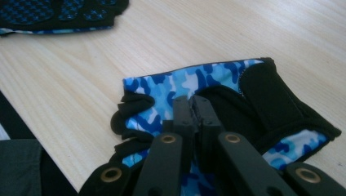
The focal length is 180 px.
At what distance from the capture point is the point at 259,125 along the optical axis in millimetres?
93

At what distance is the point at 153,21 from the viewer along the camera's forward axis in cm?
15.7

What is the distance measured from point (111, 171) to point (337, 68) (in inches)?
6.65

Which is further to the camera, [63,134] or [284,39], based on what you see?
[284,39]

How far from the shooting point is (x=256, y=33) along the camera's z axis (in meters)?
0.15

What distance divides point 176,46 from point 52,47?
104mm

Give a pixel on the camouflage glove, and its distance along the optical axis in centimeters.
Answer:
(196, 81), 10.4 centimeters

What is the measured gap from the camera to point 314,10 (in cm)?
15.7

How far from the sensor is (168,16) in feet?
0.52

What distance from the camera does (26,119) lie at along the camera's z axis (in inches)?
4.82

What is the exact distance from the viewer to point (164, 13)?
0.16 m

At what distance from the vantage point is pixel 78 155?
0.11 metres

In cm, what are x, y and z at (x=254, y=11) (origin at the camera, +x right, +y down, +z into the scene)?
(7.4, -7.7, 15.8)

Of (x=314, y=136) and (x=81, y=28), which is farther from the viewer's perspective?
(x=81, y=28)

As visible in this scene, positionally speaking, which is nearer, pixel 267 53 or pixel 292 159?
pixel 292 159

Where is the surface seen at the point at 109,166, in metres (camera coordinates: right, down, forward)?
(-0.021, 0.022, 0.058)

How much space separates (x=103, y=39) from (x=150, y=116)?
3.69 inches

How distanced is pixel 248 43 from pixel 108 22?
0.12 m
